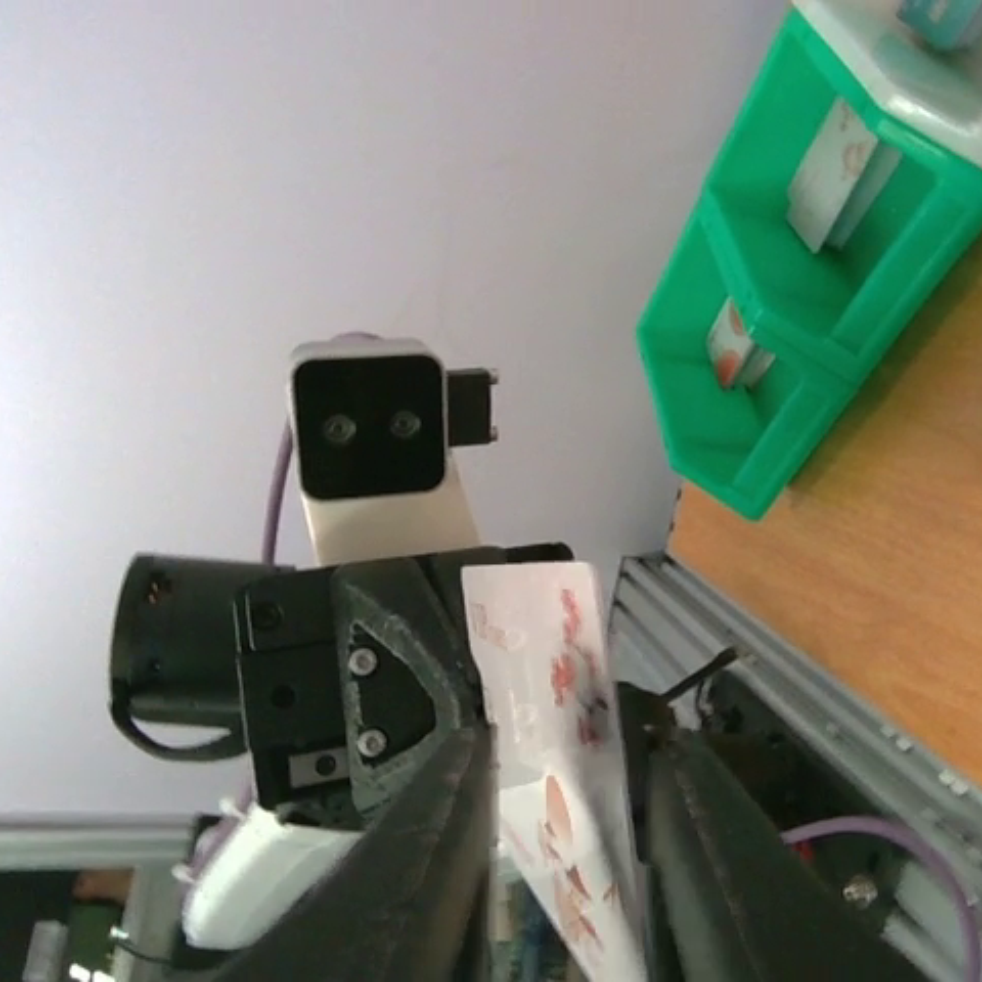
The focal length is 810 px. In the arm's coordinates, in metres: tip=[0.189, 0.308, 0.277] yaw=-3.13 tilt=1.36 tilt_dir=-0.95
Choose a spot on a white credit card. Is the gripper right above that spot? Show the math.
White credit card: pixel (541, 762)
Going straight down, the gripper lands: right of the picture
Gap right in the picture ≈ -0.027 m
Gap up in the picture ≈ 0.005 m
Picture right, in the arm's axes = (cos(yaw), sin(yaw)) = (cos(-3.13), sin(-3.13)) = (-1.000, -0.012)
Picture up, in the arm's axes = (-sin(yaw), cos(yaw)) = (0.012, -1.000)
Move = gap right · picture right + gap up · picture up = -0.027 · (-1.000, -0.012) + 0.005 · (0.012, -1.000) = (0.027, -0.005) m
Goal = tip + move = (0.189, 0.308) + (0.027, -0.005) = (0.216, 0.303) m
Distance to move = √(0.027² + (-0.005)²) = 0.027 m
Lined up (within 0.02 m)? 0.027 ≥ 0.02, so no
